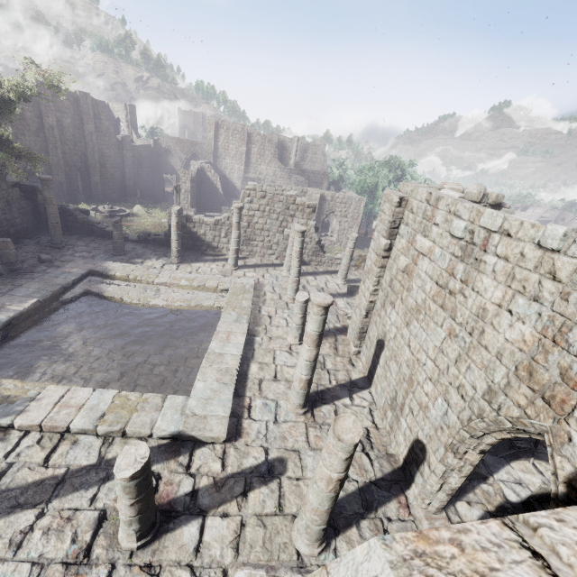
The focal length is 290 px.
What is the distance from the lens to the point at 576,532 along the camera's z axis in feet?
2.94

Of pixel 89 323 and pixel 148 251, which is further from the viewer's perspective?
pixel 148 251

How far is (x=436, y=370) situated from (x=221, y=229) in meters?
16.2

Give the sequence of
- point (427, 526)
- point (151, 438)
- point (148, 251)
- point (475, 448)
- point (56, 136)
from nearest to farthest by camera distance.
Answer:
point (475, 448), point (427, 526), point (151, 438), point (148, 251), point (56, 136)

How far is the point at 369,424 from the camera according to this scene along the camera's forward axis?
360 inches

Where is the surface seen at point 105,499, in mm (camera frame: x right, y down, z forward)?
(-3898, 4472, 6129)

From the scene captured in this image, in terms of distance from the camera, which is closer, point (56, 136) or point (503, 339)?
point (503, 339)

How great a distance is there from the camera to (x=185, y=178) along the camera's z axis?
109 feet

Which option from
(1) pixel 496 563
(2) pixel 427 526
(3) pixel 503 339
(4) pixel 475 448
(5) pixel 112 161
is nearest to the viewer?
(1) pixel 496 563

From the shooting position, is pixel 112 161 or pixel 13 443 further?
pixel 112 161

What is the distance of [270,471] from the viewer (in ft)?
23.6

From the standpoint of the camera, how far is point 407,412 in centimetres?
797

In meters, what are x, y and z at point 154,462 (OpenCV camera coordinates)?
(-3.24, 4.19, 6.97)

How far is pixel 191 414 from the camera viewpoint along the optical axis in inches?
315

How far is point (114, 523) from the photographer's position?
5793 millimetres

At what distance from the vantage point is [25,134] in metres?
30.6

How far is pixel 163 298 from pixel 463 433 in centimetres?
1322

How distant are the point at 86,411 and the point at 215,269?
11.3 metres

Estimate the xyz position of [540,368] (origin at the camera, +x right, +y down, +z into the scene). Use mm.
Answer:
(3951, 1251, 4523)

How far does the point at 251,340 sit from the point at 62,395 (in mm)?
6154

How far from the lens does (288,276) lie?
18266 millimetres

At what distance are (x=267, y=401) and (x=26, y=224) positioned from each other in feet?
63.0

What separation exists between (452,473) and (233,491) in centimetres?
490
